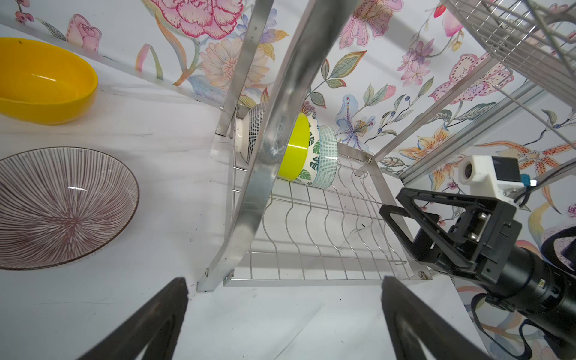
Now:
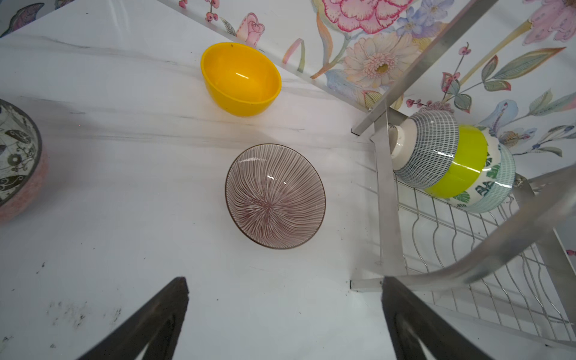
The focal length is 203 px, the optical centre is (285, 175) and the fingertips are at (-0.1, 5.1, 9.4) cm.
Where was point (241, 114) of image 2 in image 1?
[43, 121]
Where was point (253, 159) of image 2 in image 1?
[33, 168]
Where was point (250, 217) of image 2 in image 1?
[32, 241]
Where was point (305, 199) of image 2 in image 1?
[125, 205]
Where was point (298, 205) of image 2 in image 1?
[118, 214]
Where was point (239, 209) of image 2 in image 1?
[8, 234]
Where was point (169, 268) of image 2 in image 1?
out of view
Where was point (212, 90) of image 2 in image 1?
out of view
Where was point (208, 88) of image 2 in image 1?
out of view
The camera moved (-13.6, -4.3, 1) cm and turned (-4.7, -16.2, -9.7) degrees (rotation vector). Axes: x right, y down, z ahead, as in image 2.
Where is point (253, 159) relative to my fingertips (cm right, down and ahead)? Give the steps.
Match in image 1: (33, 168)
Lens distortion: small
Without the rotation = (33, 168) rotated by (4.7, 16.2, 9.7) degrees = (146, 126)
Shift in x = 146 − 253 = -107 px
Pixels from centre = 146 − 285 = -139 px
Depth = (focal length × move right − pixels from centre × move ahead) ÷ shift = (203 × (-13.6) − (-139) × 1) ÷ (-107) = (-2760.8 − (-139)) ÷ (-107) = -2621.8 ÷ (-107) = 24.5 cm
Right of the camera = (x − centre x) × depth ÷ focal length = (253 − 285) × 24.5 ÷ 203 = -3.9 cm
Down from the camera = (y − centre y) × depth ÷ focal length = (159 − 175) × 24.5 ÷ 203 = -1.9 cm
Offset = (right, down, depth) − fingertips = (-3.9, -1.9, 24.5) − (-0.1, 5.1, 9.4) = (-3.8, -7.0, 15.1) cm
Between the fingers? no
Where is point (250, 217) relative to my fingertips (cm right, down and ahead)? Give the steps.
Match in image 1: (32, 241)
Lens distortion: small
Without the rotation = (32, 241) rotated by (4.7, 16.2, 9.7) degrees = (141, 181)
Shift in x = 141 − 250 = -109 px
Pixels from centre = 141 − 285 = -144 px
Depth = (focal length × move right − pixels from centre × move ahead) ÷ shift = (203 × (-13.6) − (-144) × 1) ÷ (-109) = (-2760.8 − (-144)) ÷ (-109) = -2616.8 ÷ (-109) = 24.0 cm
Right of the camera ≈ -4.2 cm
Down from the camera ≈ 4.7 cm
Offset = (right, down, depth) − fingertips = (-4.2, 4.7, 24.0) − (-0.1, 5.1, 9.4) = (-4.1, -0.4, 14.6) cm
Between the fingers? no
